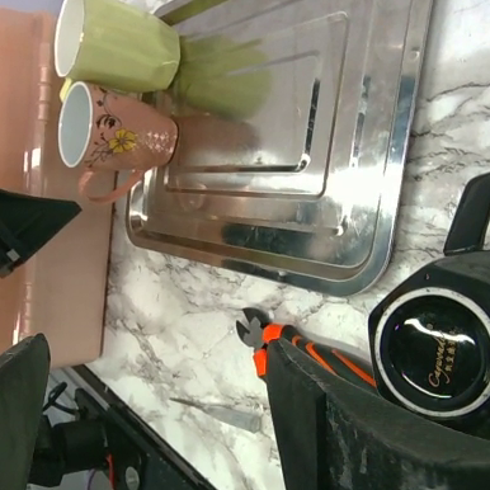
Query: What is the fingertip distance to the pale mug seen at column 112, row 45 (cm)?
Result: Roughly 39.6 centimetres.
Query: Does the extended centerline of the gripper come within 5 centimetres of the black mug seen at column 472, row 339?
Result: no
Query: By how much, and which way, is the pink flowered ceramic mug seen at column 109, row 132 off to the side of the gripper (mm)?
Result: 54 millimetres to the left, more or less.
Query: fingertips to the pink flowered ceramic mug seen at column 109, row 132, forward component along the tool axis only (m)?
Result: Estimated 0.334 metres.
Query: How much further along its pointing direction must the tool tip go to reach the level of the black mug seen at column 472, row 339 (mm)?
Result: 11 millimetres from the fingertips.
